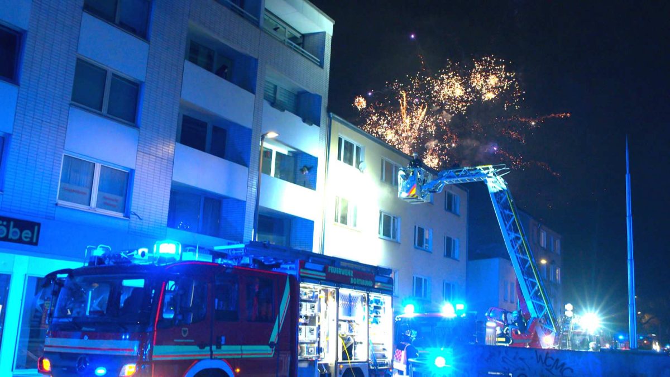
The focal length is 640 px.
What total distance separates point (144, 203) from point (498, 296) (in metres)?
26.0

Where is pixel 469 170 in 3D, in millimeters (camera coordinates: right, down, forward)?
(4887, -648, 23312)

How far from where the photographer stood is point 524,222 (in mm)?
44062

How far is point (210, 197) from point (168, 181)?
8.32ft

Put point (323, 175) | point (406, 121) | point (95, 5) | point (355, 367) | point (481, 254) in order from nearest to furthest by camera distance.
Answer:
point (355, 367), point (95, 5), point (323, 175), point (406, 121), point (481, 254)

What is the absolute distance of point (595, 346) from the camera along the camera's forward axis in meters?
26.5

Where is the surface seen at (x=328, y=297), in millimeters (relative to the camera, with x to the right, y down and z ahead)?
(-145, 2276, 13375)

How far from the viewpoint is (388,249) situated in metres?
28.2

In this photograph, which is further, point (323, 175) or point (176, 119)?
point (323, 175)

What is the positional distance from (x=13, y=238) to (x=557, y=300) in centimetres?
4642

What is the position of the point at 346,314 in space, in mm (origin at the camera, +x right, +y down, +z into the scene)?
(247, 2716, 13906)

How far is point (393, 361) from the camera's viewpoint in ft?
52.4

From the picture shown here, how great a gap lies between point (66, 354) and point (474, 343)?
12214mm

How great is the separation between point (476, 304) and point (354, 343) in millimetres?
26011

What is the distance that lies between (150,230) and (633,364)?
1219cm

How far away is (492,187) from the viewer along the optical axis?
75.3 feet

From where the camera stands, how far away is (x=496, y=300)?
37656 millimetres

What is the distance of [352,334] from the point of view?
14.1m

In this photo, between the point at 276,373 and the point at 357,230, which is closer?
the point at 276,373

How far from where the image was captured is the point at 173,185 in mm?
19078

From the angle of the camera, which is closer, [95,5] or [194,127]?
[95,5]

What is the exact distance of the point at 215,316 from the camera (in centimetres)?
1012

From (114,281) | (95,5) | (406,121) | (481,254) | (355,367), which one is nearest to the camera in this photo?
(114,281)
